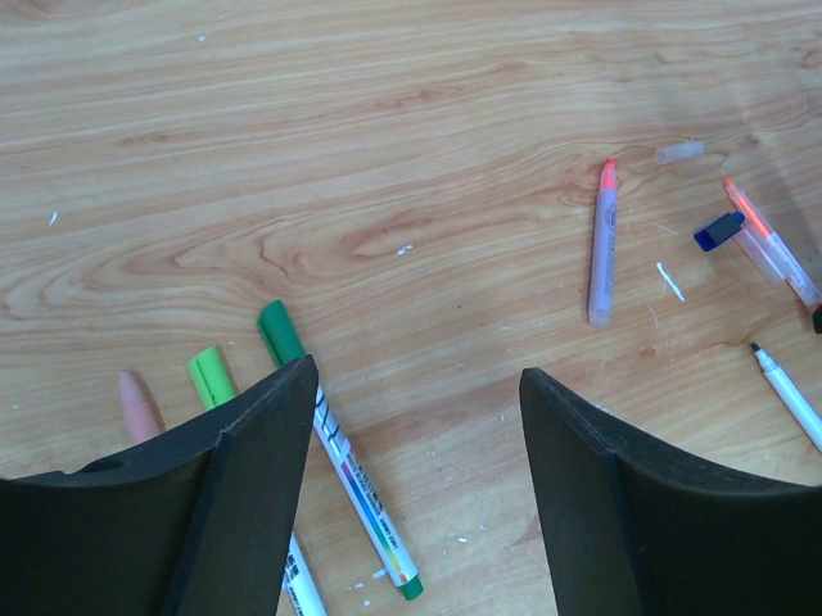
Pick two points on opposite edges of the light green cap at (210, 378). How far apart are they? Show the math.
Physical size ≈ 1.3 cm
Edges: (196, 385), (226, 371)
Apparent size = sqrt((226 - 196)^2 + (385 - 371)^2) = 33 px
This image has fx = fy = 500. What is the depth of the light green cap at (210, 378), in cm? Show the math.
Distance from the camera = focal length * physical size / apparent size = 500 * 1.3 / 33 = 19.7 cm
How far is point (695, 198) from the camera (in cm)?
31.1
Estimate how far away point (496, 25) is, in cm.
32.0
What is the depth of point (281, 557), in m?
0.12
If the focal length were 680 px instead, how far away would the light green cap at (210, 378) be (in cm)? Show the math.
Distance from the camera = focal length * physical size / apparent size = 680 * 1.3 / 33 = 26.8 cm
